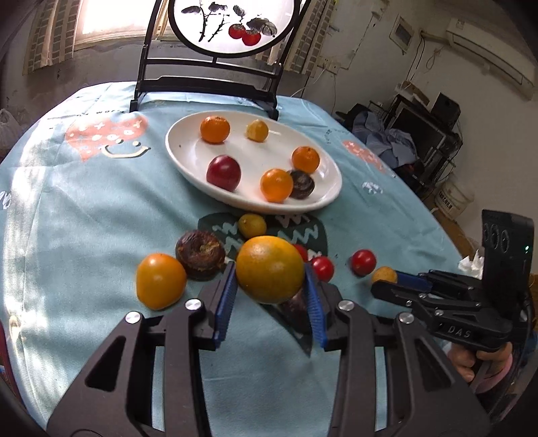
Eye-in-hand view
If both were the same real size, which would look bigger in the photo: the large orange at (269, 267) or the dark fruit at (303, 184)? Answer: the large orange
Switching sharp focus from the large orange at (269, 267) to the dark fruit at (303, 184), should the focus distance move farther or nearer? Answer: farther
